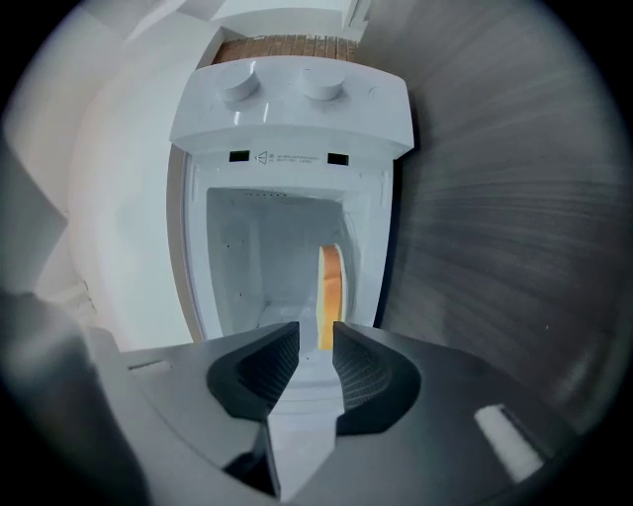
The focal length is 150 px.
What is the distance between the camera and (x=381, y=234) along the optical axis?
165mm

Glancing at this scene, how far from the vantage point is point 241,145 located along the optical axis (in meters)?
0.120

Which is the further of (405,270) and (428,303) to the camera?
(405,270)

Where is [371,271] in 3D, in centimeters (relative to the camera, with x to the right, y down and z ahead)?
(6.7, 2.5, 17.5)

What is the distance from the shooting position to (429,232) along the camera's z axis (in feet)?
0.389

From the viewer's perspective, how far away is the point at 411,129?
106 mm

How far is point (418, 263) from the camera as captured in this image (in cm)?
13.3

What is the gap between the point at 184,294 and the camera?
5.63 inches

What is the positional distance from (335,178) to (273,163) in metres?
0.065

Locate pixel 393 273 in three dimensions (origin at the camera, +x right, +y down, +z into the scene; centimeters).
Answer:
(9.8, 2.8, 17.7)

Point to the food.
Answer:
(330, 287)

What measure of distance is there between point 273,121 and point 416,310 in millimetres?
221

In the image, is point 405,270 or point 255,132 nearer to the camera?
point 255,132

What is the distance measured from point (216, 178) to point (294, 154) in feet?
0.281

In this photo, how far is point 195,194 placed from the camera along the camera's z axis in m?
0.129

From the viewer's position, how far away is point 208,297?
0.154 m

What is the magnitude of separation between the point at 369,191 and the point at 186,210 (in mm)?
203

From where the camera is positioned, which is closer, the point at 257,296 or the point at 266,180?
the point at 266,180
